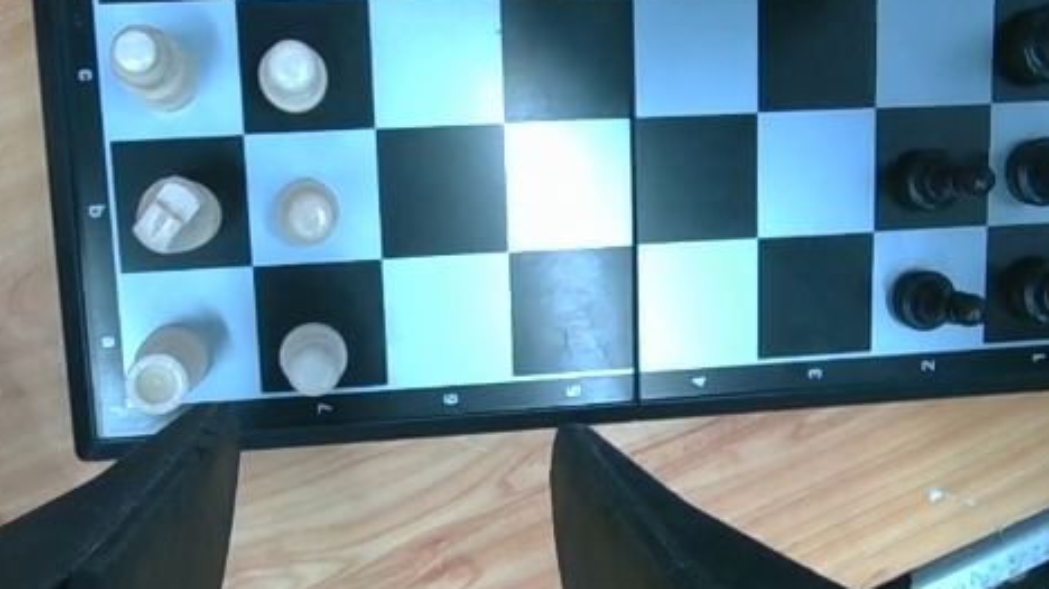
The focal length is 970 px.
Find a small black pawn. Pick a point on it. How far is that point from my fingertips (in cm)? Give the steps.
Where the fingertips would meet: at (391, 439), depth ≈ 14.9 cm
Small black pawn: at (929, 175), depth ≈ 24.1 cm
Ahead = object depth - fingertip depth = 24.1 - 14.9 = 9.2 cm
Right of the fingertips ≈ 13.4 cm
Down from the fingertips ≈ -5.4 cm
Straight-line distance = √(ahead² + right² + down²) = √(9.2² + 13.4² + (-5.4)²) = 17.1 cm
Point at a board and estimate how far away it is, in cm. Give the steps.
Pixel: (639, 68)
Edge pixels: (47, 115), (991, 57)
Size in the image = √((991 - 47)² + (115 - 57)²) = 946 px
Real size ≈ 23.6 cm
Distance from the camera = focal length · real size / size in the image = 970 · 23.6 / 946 = 24.2 cm
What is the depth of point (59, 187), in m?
0.230
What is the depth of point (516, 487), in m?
0.266
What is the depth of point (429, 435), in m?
0.248
